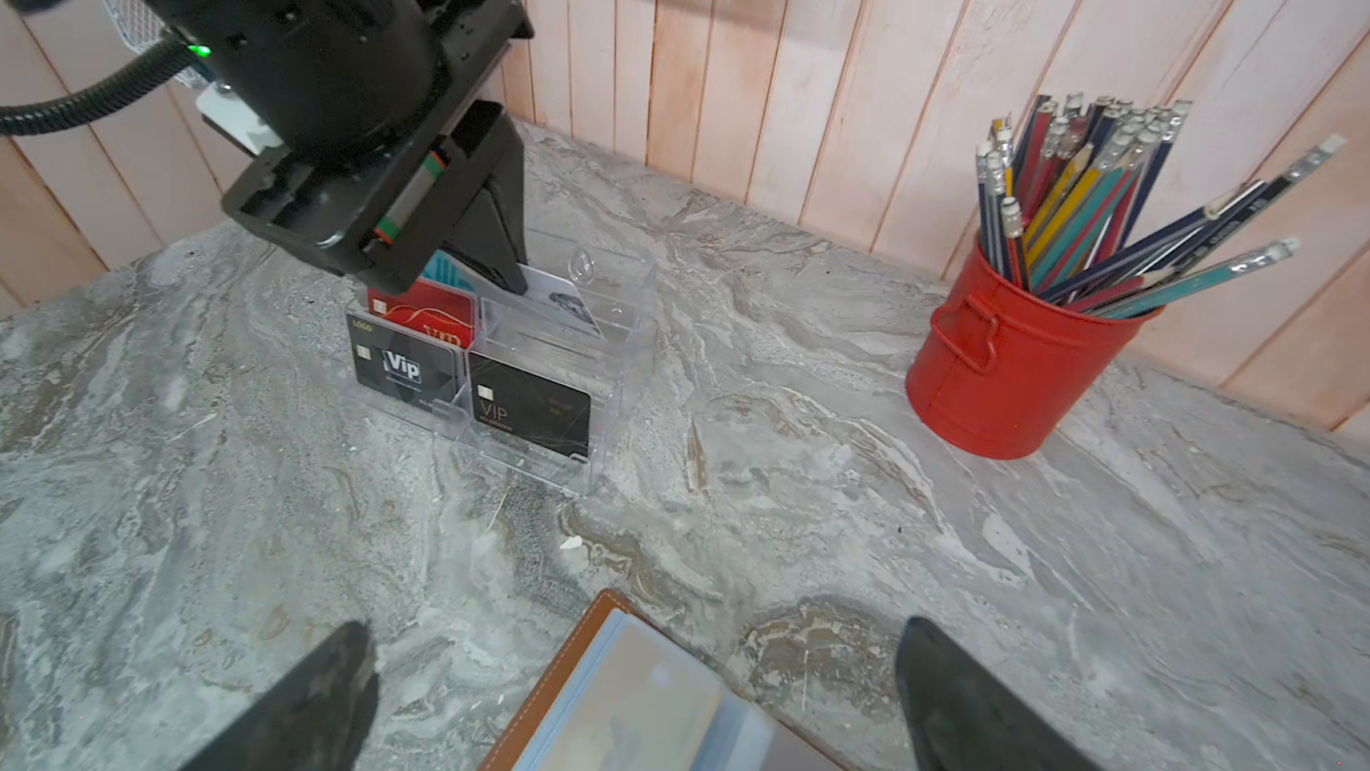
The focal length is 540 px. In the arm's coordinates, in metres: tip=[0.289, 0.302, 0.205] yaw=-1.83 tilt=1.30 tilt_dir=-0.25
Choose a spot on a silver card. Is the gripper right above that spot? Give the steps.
Silver card: at (562, 304)
Going straight down, the gripper lands: below the picture
Gap right in the picture ≈ -0.031 m
Gap up in the picture ≈ 0.167 m
Picture right, in the arm's axes = (cos(yaw), sin(yaw)) = (cos(-1.83), sin(-1.83)) = (-0.256, -0.967)
Picture up, in the arm's axes = (-sin(yaw), cos(yaw)) = (0.967, -0.256)
Move = gap right × picture right + gap up × picture up = -0.031 × (-0.256, -0.967) + 0.167 × (0.967, -0.256) = (0.169, -0.013) m
Target = tip + move = (0.289, 0.302) + (0.169, -0.013) = (0.458, 0.289) m
Distance to move = √(0.169² + (-0.013)²) = 0.169 m
Lined up (within 0.02 m)? 0.169 ≥ 0.02, so no
